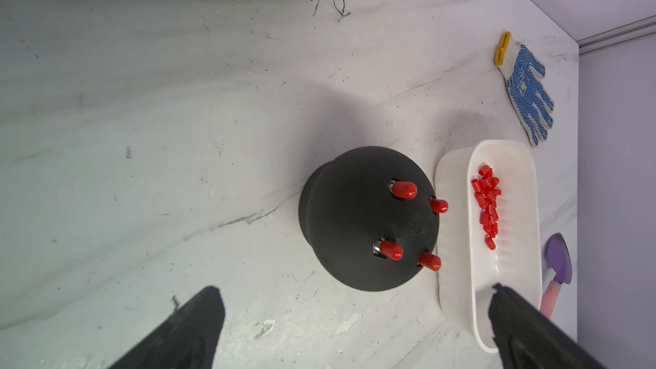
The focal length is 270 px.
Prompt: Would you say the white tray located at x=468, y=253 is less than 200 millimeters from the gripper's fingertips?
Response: Nope.

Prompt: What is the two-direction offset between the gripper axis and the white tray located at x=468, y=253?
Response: 125 millimeters to the right, 158 millimeters down.

